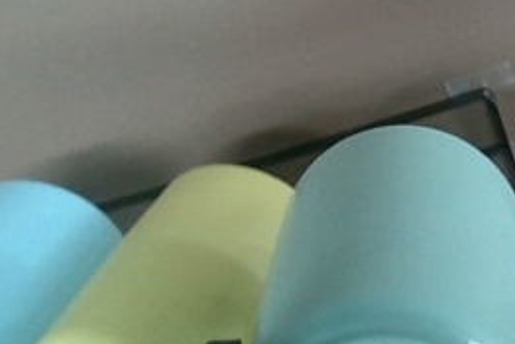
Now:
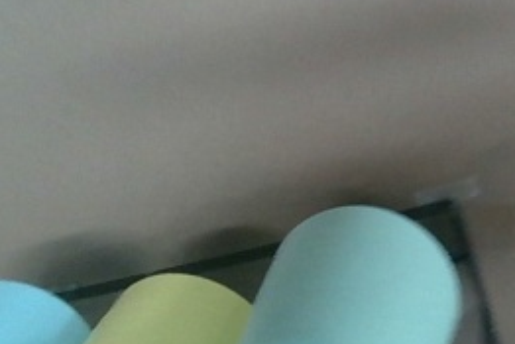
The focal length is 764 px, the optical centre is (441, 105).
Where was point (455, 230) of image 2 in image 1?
[490, 121]
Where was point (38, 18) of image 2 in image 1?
out of view
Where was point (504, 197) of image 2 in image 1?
out of view
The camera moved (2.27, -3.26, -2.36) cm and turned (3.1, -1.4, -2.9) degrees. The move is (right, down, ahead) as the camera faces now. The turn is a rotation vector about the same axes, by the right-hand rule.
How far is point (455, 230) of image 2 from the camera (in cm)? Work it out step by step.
Same point in image 1: (490, 121)
Lens distortion: small
Corrected for the turn = (490, 121) rotated by (-3.1, 1.4, 2.9) degrees = (507, 165)
Shift in y = 165 - 230 = -65 px
Pixels from centre = 165 - 105 = 60 px
Depth = (focal length · move down - pixels from centre · move ahead) / shift = (764 · (-3.26) - 60 · (-2.36)) / (-65) = (-2490.64 - (-141.6)) / (-65) = -2349.04 / (-65) = 36.1 cm
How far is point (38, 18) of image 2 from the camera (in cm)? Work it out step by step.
Same point in image 1: out of view, so can't triangulate
Estimated depth ≈ 35.4 cm
